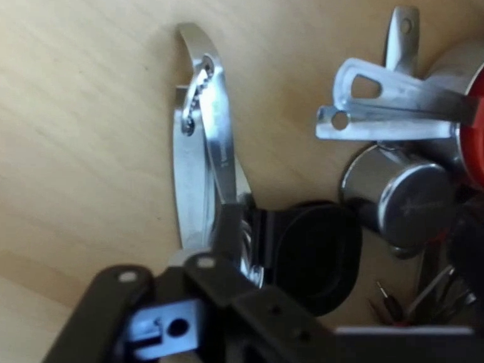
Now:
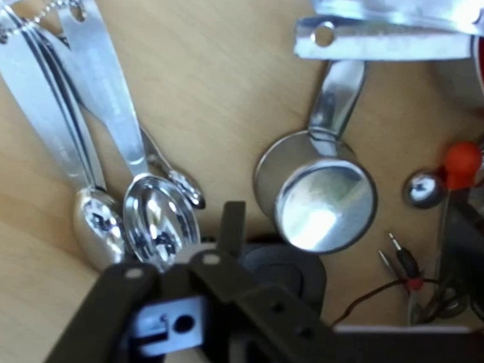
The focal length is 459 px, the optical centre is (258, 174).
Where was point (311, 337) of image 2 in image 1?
on the gripper
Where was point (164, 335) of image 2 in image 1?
on the gripper
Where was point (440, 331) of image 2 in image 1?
on the gripper
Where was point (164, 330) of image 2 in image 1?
on the gripper
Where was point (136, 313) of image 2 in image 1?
on the gripper
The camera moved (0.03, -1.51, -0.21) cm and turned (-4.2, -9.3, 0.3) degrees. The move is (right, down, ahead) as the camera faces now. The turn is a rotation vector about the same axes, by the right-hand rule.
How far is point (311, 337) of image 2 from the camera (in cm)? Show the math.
Match in image 1: it moves with the camera, so can't triangulate
Depth ≈ 8.4 cm
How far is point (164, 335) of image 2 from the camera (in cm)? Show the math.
Match in image 1: it moves with the camera, so can't triangulate
Depth ≈ 11.5 cm
